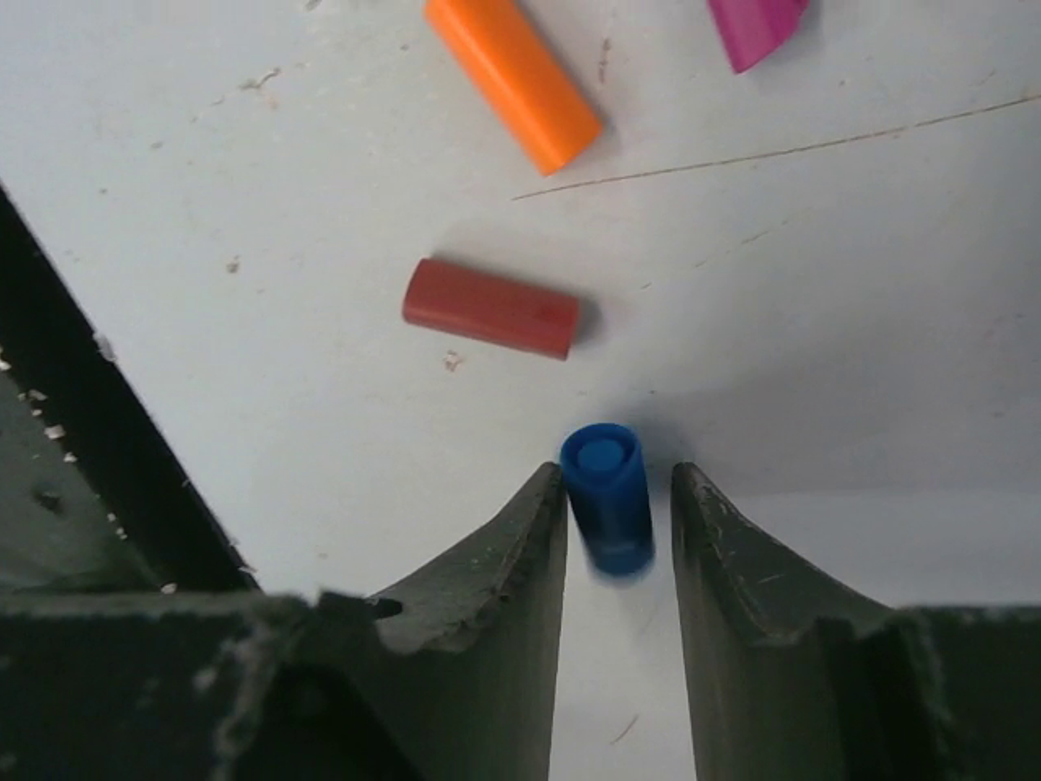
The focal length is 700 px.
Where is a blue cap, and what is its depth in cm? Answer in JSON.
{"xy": [604, 472], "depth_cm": 12.9}
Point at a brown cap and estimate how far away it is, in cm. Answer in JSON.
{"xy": [492, 308], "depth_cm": 12.6}
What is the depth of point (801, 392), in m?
0.138
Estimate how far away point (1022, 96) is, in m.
0.109
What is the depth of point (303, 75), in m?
0.115
